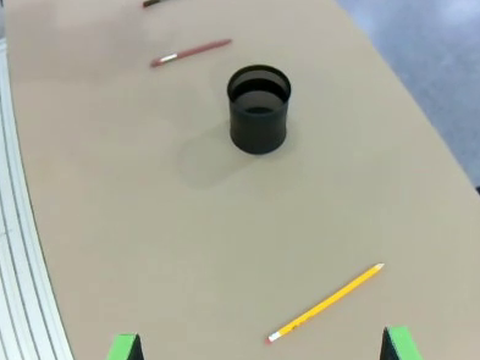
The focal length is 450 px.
What would the pen holder seen at 259,88 measure tip to tip? Tell me briefly.

Somewhere around 122 mm.

Teleop here, how wide is the pen holder seen at 259,88 so I can set the jaws? Tell me briefly.

Close to 71 mm.

distance from camera to the pen holder seen at 259,88? Tell me briefly.

About 600 mm from the camera.

Estimate the camera's range to the yellow pencil seen at 375,269. Tell me briefly.

Looks like 556 mm.

